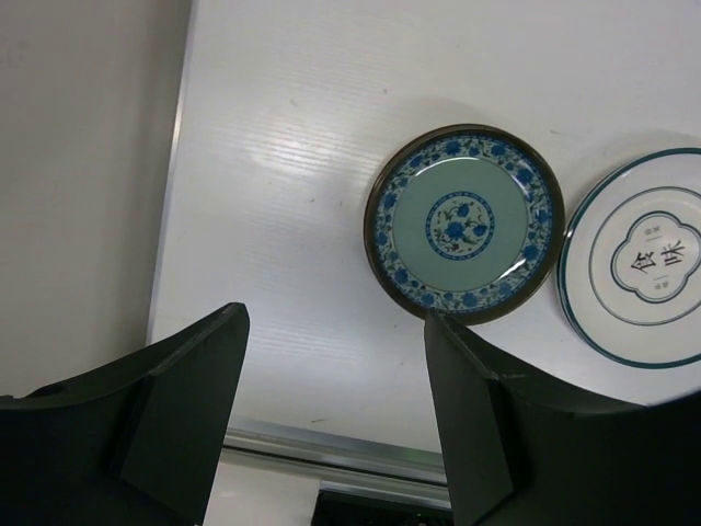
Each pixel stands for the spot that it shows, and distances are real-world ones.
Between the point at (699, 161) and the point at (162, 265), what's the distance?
44.2cm
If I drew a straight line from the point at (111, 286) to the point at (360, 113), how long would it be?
24.9cm
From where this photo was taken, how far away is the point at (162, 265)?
35.4cm
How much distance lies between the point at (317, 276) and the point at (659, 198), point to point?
28.6cm
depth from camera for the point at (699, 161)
34.0cm
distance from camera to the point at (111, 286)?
35.7cm
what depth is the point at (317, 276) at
35.9cm
